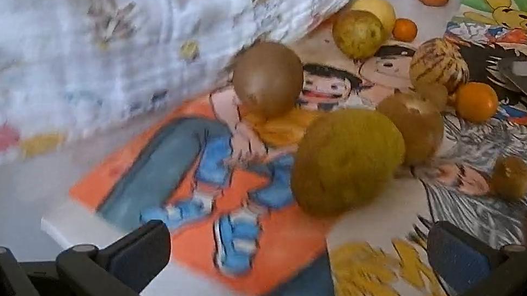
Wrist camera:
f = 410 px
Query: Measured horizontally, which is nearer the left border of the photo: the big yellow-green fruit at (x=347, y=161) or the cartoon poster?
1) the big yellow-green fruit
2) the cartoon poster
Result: 2
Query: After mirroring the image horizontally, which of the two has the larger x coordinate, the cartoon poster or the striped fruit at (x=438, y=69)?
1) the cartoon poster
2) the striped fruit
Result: 1
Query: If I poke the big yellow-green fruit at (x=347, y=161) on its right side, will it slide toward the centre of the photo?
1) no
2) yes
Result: 2
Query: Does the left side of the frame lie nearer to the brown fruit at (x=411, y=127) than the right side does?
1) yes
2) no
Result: 2
